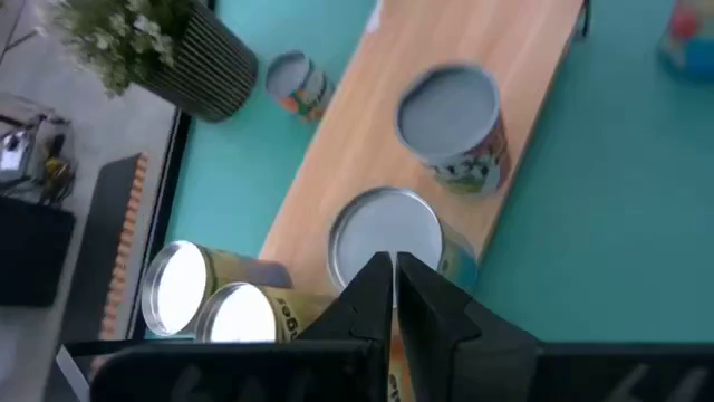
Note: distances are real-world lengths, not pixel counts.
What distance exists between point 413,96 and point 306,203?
16.1cm

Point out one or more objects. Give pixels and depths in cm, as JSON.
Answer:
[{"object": "silver-topped can", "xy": [384, 232], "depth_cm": 19.7}]

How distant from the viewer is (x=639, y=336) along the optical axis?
0.789 ft

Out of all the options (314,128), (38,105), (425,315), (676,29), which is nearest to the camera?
(425,315)

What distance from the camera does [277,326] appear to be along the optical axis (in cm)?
21.4

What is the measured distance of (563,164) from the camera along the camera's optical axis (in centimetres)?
29.1

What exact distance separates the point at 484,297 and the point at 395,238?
14.1cm

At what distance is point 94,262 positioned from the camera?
2129mm

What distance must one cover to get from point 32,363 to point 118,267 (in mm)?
861

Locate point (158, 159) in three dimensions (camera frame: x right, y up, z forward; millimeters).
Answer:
(-1182, 267, 2109)

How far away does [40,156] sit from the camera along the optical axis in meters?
2.674

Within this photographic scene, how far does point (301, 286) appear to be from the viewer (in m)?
0.329

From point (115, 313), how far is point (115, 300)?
68 millimetres

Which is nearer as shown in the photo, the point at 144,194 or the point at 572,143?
the point at 572,143

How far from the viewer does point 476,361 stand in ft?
0.161

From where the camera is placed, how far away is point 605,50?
0.301 m

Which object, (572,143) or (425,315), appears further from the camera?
(572,143)

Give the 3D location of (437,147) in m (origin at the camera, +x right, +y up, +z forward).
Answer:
(0.046, 0.034, 0.215)
